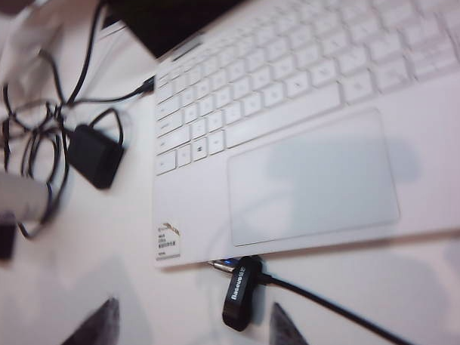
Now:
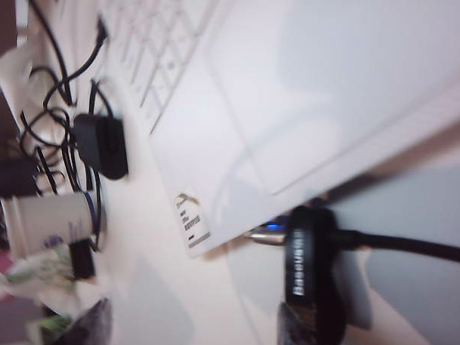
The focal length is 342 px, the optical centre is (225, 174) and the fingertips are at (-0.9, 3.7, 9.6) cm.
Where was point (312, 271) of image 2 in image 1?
[244, 289]
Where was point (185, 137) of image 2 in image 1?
[188, 191]
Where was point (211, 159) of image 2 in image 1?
[202, 212]
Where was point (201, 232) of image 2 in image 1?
[172, 252]
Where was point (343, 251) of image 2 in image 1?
[259, 284]
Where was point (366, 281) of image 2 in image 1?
[267, 302]
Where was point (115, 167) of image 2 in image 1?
[104, 180]
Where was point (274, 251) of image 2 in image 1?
[225, 275]
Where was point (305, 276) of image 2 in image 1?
[240, 291]
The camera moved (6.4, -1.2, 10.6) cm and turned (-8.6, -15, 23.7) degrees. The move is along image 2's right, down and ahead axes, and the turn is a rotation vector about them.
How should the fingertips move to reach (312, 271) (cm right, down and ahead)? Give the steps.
In image 1: (244, 289)
Lens distortion: small
Corrected for the turn = (244, 289) rotated by (8.6, 15, -23.7) degrees = (369, 205)
Disparity in y = 205 - 271 = -66 px
Pixels from centre = 205 - 174 = 31 px
Depth = (focal length × move down - pixels from centre × move ahead) / disparity = (342 × (-1.2) - 31 × 10.6) / (-66) = (-410.4 - 328.6) / (-66) = -739 / (-66) = 11.2 cm
Right of the camera = (x - centre x) × depth / focal length = (312 - 225) × 11.2 / 342 = 2.8 cm
Down from the camera = (y - centre y) × depth / focal length = (271 - 174) × 11.2 / 342 = 3.2 cm
From the fingertips = (right, down, depth) - fingertips = (2.8, 3.2, 11.2) - (-0.9, 3.7, 9.6) = (3.7, -0.5, 1.6) cm
Is that point where the fingertips would close? no
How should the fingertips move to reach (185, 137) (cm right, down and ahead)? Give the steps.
In image 1: (188, 191)
Lens distortion: small
Corrected for the turn = (188, 191) rotated by (8.6, 15, -23.7) degrees = (275, 136)
Disparity in x = 275 - 185 = 90 px
Pixels from centre = 275 - 225 = 50 px
Depth = (focal length × move right - pixels from centre × move ahead) / disparity = (342 × 6.4 - 50 × 10.6) / 90 = (2188.8 - 530) / 90 = 1658.8 / 90 = 18.4 cm
Right of the camera = (x - centre x) × depth / focal length = (185 - 225) × 18.4 / 342 = -2.2 cm
Down from the camera = (y - centre y) × depth / focal length = (137 - 174) × 18.4 / 342 = -2.0 cm
From the fingertips = (right, down, depth) - fingertips = (-2.2, -2.0, 18.4) - (-0.9, 3.7, 9.6) = (-1.3, -5.7, 8.8) cm
Is that point where the fingertips would close? no
